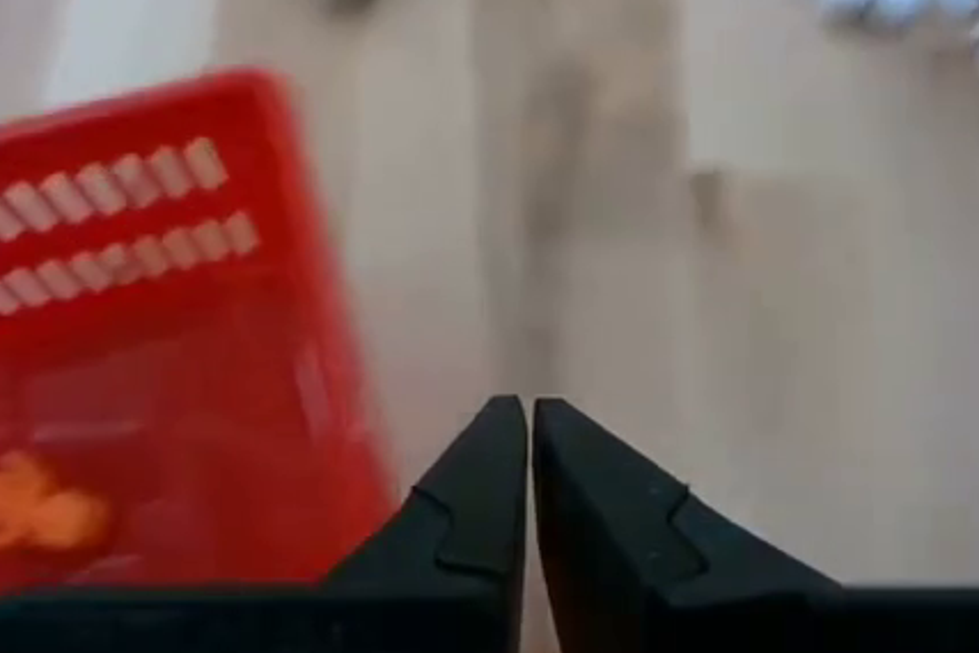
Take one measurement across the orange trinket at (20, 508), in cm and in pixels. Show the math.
Actual size: about 2.1 cm
Opposite edges: (20, 452), (20, 551)
Apparent size = 551 - 452 = 99 px
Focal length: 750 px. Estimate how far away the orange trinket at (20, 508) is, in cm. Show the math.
Distance from the camera = focal length * actual size / apparent size = 750 * 2.1 / 99 = 15.9 cm
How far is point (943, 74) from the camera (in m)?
0.206
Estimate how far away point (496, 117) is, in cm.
20.0
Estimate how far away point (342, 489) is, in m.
0.163
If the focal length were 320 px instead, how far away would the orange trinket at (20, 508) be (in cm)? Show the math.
Distance from the camera = focal length * actual size / apparent size = 320 * 2.1 / 99 = 6.8 cm
